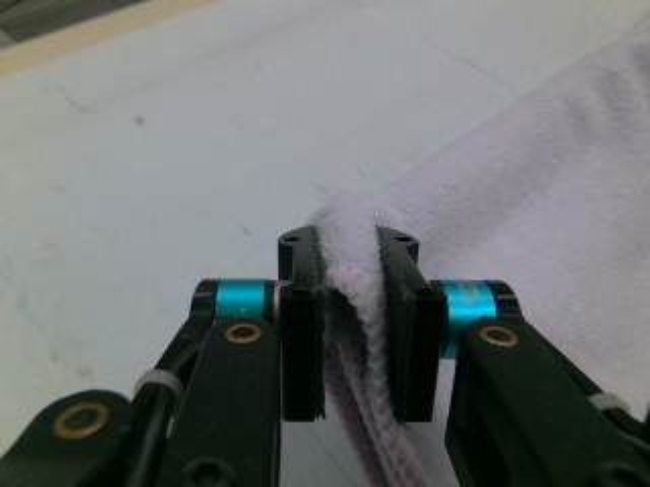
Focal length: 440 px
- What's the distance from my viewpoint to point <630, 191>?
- 0.215 m.
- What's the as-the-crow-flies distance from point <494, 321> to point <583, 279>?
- 0.133 m.
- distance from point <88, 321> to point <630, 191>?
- 0.247 m.
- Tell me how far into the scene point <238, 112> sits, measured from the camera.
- 0.244 m.
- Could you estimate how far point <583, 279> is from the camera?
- 0.186 m.
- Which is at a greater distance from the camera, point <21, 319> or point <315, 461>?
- Point <21, 319>.
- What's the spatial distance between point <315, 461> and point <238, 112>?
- 0.182 m.
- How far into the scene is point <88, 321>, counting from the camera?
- 0.165 m.
